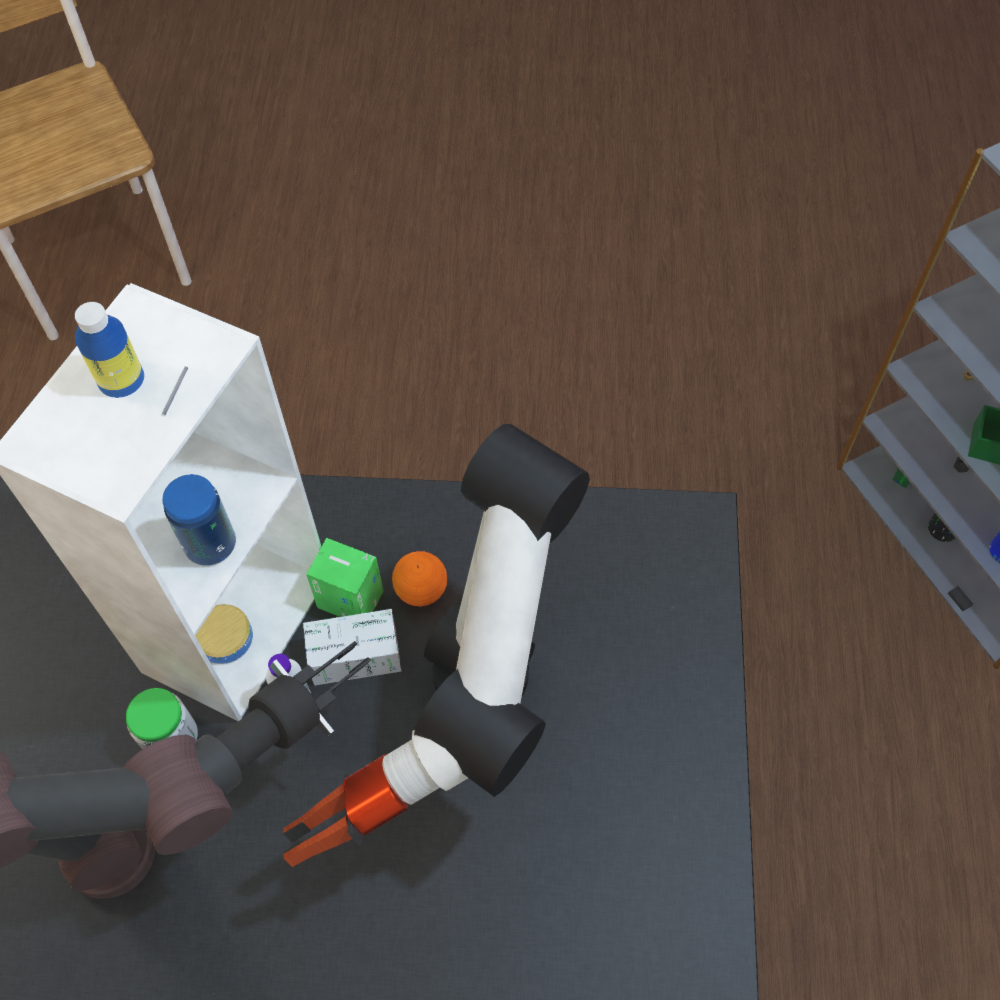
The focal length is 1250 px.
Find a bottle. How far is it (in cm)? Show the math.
Pixel: (107, 351)
Edges: (84, 360), (128, 338)
Apparent size = sqrt((128 - 84)**2 + (360 - 338)**2) = 49 px
Physical size ~ 5.0 cm
Distance from the camera = focal length * physical size / apparent size = 1250 * 5.0 / 49 = 127.6 cm
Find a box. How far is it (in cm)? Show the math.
Pixel: (347, 630)
Edges: (306, 654), (396, 640)
Apparent size = sqrt((396 - 306)**2 + (654 - 640)**2) = 91 px
Physical size ~ 13.0 cm
Distance from the camera = focal length * physical size / apparent size = 1250 * 13.0 / 91 = 178.6 cm
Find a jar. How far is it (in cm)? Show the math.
Pixel: (199, 519)
Edges: (174, 532), (223, 507)
Apparent size = sqrt((223 - 174)**2 + (532 - 507)**2) = 55 px
Physical size ~ 6.6 cm
Distance from the camera = focal length * physical size / apparent size = 1250 * 6.6 / 55 = 150.0 cm
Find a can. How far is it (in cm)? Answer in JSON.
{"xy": [225, 634], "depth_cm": 184.0}
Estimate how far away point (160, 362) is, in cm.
137.8
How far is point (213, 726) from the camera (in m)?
1.815
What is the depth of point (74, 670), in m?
1.859
